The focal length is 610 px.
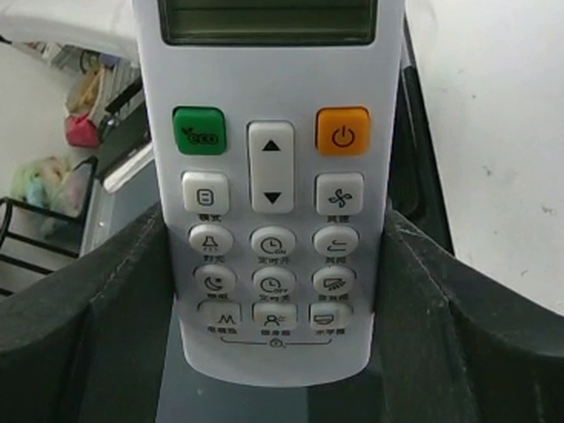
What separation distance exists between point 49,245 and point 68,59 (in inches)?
40.91

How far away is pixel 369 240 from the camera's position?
12.9cm

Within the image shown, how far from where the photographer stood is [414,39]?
0.499 meters

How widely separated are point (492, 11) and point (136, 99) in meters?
0.631

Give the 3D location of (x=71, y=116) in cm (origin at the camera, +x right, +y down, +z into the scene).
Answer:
(-93.0, -42.2, 264.8)

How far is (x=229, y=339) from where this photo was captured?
14.4 centimetres

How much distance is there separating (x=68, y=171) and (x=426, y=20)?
7.185ft

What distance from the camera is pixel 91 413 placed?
3.43 inches

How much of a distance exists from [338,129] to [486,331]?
4.8cm

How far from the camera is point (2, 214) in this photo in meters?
2.033

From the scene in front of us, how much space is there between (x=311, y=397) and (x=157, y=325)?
338mm

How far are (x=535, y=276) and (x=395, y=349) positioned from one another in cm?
25.4

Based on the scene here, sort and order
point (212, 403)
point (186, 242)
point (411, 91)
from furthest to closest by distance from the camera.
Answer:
point (212, 403)
point (411, 91)
point (186, 242)

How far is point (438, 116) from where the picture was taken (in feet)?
1.465

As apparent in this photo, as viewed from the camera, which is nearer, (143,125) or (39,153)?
(143,125)

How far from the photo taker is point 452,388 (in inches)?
3.36

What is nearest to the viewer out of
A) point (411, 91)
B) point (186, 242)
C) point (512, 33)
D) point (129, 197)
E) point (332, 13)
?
point (332, 13)

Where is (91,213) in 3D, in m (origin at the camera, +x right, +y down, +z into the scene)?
(-0.283, 0.001, 0.906)

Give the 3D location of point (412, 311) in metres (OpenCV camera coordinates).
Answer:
(0.023, 0.017, 0.108)

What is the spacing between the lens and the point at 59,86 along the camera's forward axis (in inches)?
108.09

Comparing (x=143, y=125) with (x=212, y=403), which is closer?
(x=212, y=403)

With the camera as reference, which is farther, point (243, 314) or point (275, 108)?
point (243, 314)

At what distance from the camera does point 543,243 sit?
35.0 centimetres
